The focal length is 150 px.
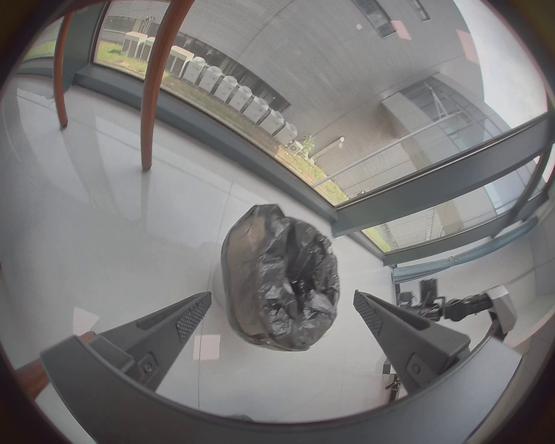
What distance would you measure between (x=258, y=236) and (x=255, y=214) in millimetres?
52

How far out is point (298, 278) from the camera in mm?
334

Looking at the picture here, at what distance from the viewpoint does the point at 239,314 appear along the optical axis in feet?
0.666

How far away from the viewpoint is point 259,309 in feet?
0.601

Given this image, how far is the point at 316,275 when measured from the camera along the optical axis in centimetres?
32.2

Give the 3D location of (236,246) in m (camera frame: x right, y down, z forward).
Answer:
(-0.068, 0.040, 0.242)

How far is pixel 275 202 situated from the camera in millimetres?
621

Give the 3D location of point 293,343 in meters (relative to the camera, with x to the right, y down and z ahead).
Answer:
(0.024, 0.185, 0.189)

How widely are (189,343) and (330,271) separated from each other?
0.381m

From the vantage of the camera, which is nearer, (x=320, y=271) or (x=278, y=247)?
(x=278, y=247)

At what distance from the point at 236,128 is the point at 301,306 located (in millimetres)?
614

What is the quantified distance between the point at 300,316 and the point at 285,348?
65 millimetres

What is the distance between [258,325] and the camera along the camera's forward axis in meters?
0.183

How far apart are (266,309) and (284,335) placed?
5.3cm

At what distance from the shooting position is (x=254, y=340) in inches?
7.69

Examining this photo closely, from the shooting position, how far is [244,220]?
27.2cm

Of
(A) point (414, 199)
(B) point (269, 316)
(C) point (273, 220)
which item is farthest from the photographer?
(A) point (414, 199)

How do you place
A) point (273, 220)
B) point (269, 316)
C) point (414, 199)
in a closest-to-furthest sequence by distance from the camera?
point (269, 316)
point (273, 220)
point (414, 199)

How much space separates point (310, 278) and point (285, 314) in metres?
0.139

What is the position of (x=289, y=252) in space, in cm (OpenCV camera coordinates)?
(2.6, 6.6, 31.8)

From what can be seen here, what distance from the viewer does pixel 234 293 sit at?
0.214 metres

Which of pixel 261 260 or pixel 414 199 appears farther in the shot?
pixel 414 199
